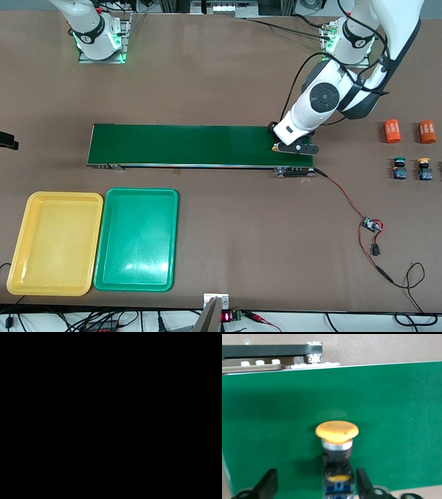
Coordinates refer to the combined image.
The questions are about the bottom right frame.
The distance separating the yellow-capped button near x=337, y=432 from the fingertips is 53 millimetres.
